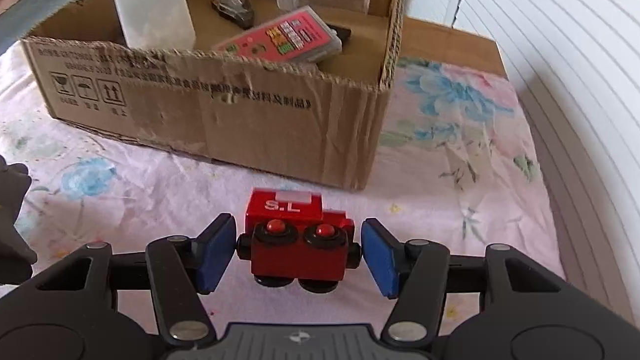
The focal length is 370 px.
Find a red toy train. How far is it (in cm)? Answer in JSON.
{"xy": [291, 240], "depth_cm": 12.5}
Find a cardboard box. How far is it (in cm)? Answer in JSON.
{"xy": [271, 117], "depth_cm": 19.1}
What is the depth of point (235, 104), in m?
0.191
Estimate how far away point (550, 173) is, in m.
0.377
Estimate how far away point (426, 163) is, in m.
0.239
